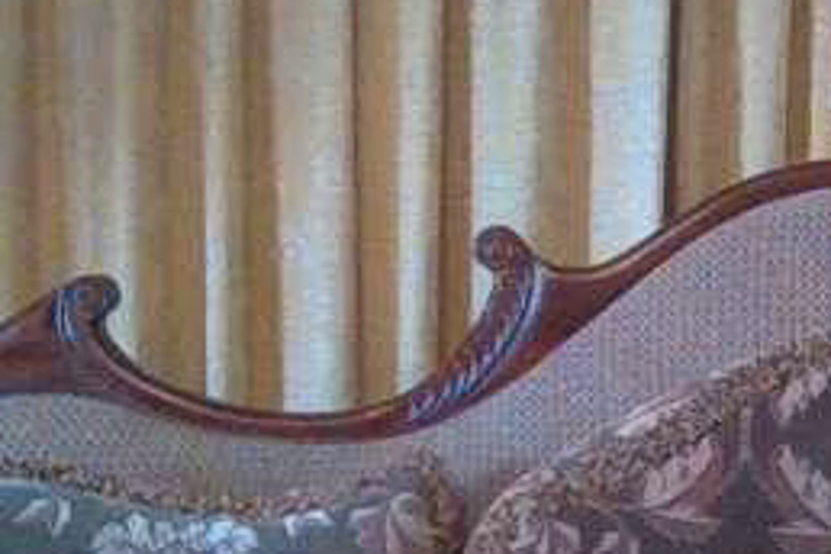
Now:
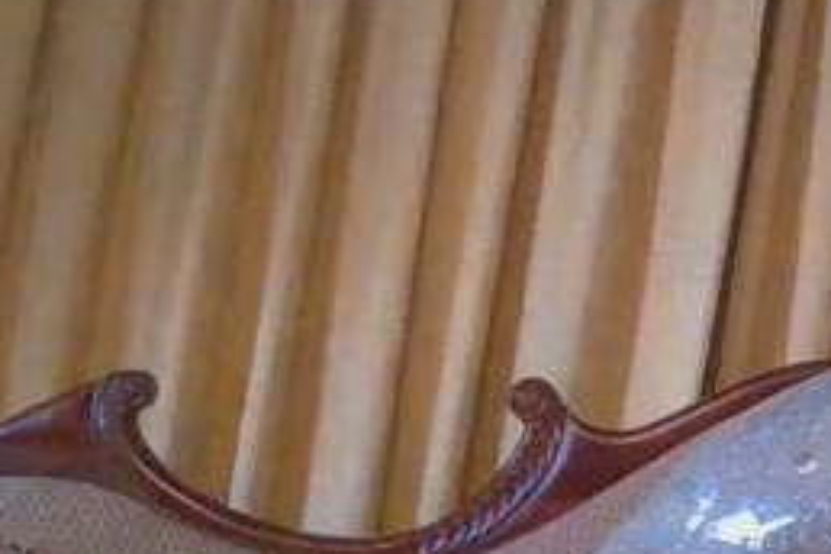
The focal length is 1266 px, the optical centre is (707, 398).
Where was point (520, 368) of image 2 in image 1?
[479, 221]
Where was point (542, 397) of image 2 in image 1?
[507, 244]
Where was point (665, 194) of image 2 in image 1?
[597, 30]
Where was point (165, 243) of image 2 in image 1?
[97, 149]
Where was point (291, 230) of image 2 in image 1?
[223, 118]
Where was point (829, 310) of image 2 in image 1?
[779, 120]
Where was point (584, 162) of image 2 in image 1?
[510, 8]
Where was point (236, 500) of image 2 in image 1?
[216, 390]
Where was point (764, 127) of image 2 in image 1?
out of view
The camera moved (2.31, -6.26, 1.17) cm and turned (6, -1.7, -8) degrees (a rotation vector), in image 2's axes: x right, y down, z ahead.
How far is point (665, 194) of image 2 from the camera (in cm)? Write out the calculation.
In image 1: (597, 30)
Lens distortion: small
Corrected for the turn = (597, 30) rotated by (-6, 1.7, 8) degrees = (679, 161)
Shift in y = 161 - 194 = -33 px
Pixels from centre = 161 - 398 = -237 px
Depth = (focal length * move down - pixels from centre * move ahead) / shift = (1266 * (-6.26) - (-237) * 1.17) / (-33) = (-7925.16 - (-277.29)) / (-33) = -7647.87 / (-33) = 231.8 cm
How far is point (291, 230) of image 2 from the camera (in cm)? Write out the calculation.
In image 1: (223, 118)
Lens distortion: small
Corrected for the turn = (223, 118) rotated by (-6, 1.7, 8) degrees = (308, 196)
Shift in y = 196 - 230 = -34 px
Pixels from centre = 196 - 398 = -202 px
Depth = (focal length * move down - pixels from centre * move ahead) / shift = (1266 * (-6.26) - (-202) * 1.17) / (-34) = (-7925.16 - (-236.34)) / (-34) = -7688.82 / (-34) = 226.1 cm
